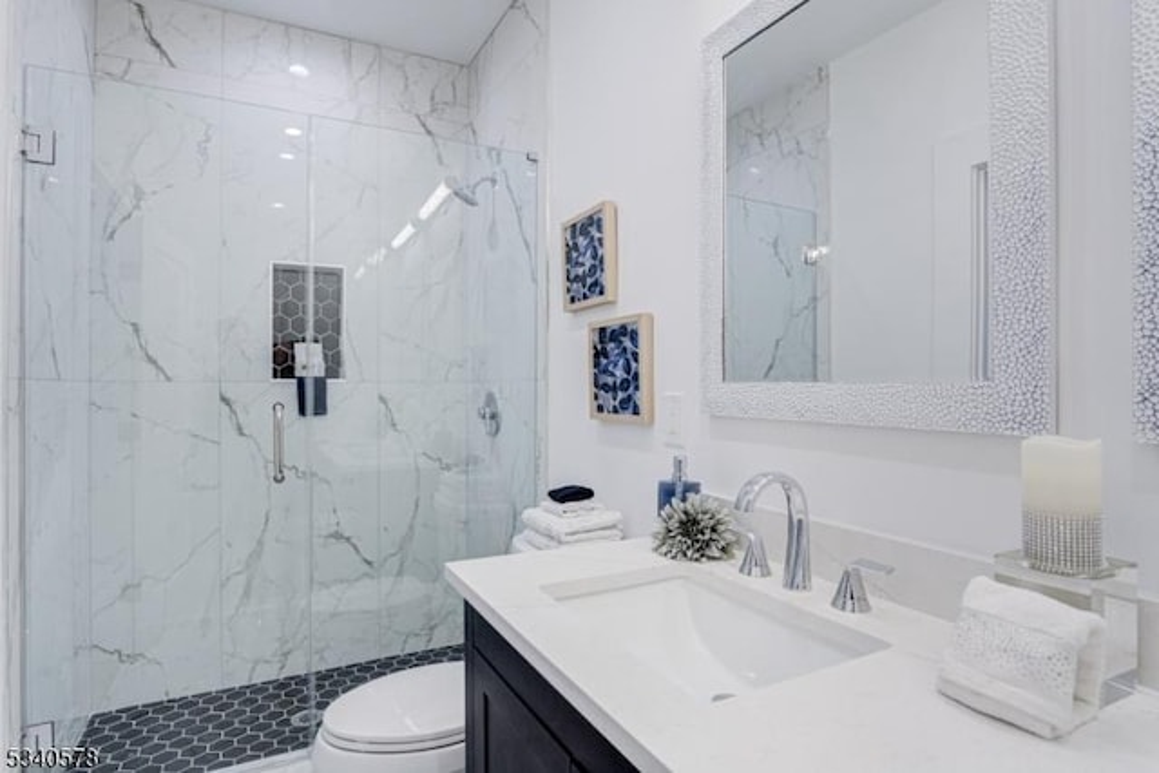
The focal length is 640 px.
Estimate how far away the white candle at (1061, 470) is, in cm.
68.6
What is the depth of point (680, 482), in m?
1.374
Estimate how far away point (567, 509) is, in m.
1.698
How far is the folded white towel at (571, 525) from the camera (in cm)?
163.6
